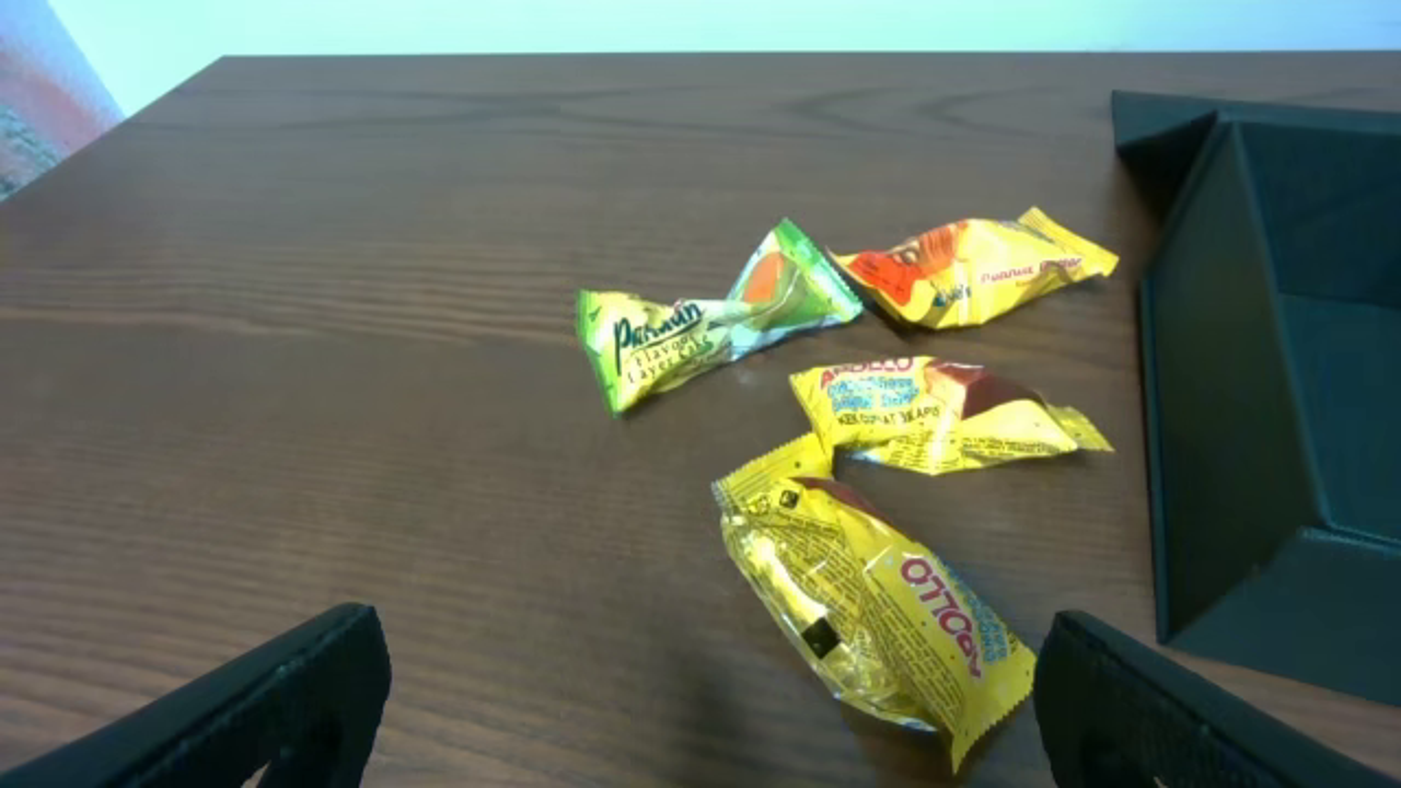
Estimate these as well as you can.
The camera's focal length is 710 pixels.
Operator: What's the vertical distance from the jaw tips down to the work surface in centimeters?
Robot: I'd estimate 13.2 cm.
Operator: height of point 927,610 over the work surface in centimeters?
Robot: Its height is 3.0 cm.
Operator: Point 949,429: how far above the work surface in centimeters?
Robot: It's 1.9 cm up.
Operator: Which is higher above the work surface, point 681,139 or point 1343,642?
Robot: Point 1343,642 is higher.
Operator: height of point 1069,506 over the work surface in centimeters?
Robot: Its height is 0.0 cm.
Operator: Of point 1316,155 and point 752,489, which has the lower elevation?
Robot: Point 752,489 is lower.
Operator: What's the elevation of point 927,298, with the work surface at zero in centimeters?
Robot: Its height is 2.3 cm.
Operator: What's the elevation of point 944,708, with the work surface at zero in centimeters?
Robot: Its height is 2.1 cm.
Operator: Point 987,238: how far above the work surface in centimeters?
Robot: It's 3.5 cm up.
